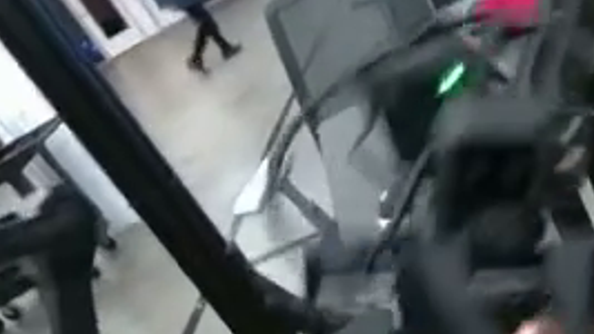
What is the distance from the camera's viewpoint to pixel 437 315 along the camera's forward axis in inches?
12.22

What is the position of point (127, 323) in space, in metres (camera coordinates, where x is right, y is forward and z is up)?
(-0.820, 3.771, -0.790)

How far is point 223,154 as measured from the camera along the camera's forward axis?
4.47 metres

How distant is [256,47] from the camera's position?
5336 mm

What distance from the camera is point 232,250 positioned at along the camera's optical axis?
24.61 inches

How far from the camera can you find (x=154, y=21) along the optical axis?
5.72 meters

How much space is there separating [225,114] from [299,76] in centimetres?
304.0

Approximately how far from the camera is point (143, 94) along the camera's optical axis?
5.73 m

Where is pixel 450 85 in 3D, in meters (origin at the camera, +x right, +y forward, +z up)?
(0.084, 0.386, 0.044)

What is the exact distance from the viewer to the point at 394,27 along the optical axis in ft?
6.11

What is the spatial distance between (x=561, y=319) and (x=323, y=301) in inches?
4.63

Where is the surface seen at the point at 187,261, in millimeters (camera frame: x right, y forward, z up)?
(-86, 616, -79)

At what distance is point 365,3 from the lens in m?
1.93

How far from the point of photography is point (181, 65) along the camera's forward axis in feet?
18.64
